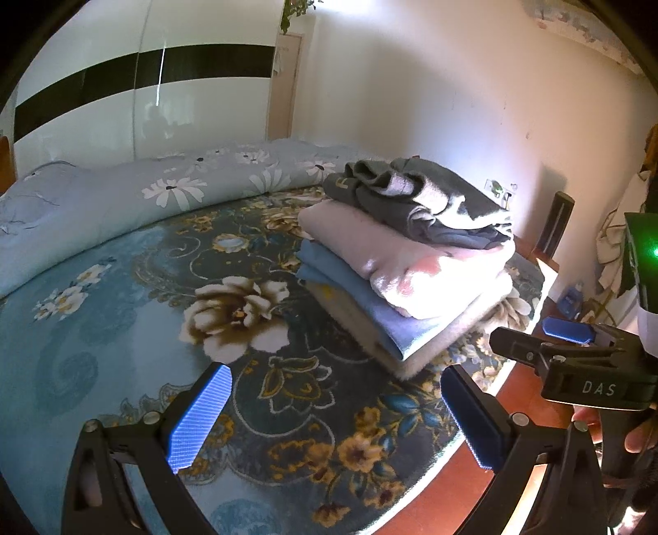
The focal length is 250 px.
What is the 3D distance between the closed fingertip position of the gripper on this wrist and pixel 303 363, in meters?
0.151

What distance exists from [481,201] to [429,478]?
34.9 centimetres

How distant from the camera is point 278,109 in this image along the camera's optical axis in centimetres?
286.4

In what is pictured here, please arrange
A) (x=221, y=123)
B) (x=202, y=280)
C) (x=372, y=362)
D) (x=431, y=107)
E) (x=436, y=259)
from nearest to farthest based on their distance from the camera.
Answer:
(x=436, y=259)
(x=372, y=362)
(x=202, y=280)
(x=221, y=123)
(x=431, y=107)

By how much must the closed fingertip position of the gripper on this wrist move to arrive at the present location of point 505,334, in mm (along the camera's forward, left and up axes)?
(5, -113, 5)

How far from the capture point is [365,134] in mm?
2326

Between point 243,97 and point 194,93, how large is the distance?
38.9cm

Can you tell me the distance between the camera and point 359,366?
10.91 inches

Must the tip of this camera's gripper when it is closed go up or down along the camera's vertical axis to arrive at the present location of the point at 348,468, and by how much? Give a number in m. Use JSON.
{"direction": "down", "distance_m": 0.130}

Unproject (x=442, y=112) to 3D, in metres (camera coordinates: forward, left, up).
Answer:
(1.571, -0.914, 1.460)

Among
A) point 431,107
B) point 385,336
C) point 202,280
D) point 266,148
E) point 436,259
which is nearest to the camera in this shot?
point 436,259

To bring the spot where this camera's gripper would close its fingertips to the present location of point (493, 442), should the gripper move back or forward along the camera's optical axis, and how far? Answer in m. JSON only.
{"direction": "back", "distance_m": 0.073}

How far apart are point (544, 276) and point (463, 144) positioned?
5.108 feet

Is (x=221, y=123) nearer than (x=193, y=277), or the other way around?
(x=193, y=277)

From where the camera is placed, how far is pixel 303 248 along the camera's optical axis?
1.104 feet

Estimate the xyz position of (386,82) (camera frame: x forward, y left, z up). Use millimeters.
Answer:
(1832, -531, 2039)

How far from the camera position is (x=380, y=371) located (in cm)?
27.5

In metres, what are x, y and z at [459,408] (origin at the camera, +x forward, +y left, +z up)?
(0.084, -0.051, -0.048)

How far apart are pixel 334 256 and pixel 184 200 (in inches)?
18.63

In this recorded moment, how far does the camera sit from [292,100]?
2.900 metres

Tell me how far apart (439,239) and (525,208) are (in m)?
1.730

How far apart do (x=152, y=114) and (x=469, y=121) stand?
2.309 meters

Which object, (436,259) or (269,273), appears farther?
(269,273)

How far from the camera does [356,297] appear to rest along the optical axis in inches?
10.47

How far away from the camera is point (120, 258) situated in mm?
387

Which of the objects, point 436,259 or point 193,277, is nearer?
point 436,259

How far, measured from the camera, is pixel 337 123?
8.471ft
